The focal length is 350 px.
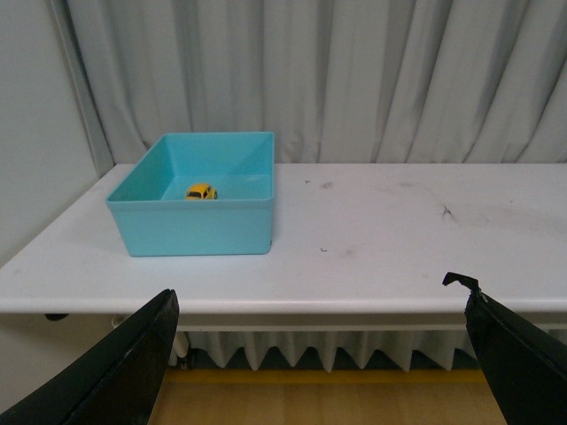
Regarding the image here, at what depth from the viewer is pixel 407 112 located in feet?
2.390

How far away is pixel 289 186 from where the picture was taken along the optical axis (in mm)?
765

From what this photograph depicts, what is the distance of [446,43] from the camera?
0.659 metres

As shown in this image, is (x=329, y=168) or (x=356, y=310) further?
(x=329, y=168)

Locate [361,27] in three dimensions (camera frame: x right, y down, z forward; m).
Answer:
(0.143, -0.351, 0.645)

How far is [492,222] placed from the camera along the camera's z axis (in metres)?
0.623

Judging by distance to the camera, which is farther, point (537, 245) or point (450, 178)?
point (450, 178)

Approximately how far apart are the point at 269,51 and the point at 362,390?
857 mm

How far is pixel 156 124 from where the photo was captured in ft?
2.477

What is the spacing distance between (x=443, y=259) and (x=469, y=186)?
0.980 feet

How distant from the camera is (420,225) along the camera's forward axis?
616 mm

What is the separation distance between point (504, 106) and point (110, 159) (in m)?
0.859

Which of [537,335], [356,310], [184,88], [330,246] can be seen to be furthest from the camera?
[184,88]

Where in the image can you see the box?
[195, 234]

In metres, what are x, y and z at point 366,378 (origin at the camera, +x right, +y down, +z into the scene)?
(0.224, 0.434, 0.949)

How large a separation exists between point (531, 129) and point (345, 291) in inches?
23.23

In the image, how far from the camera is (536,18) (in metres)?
0.644

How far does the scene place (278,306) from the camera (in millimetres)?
452
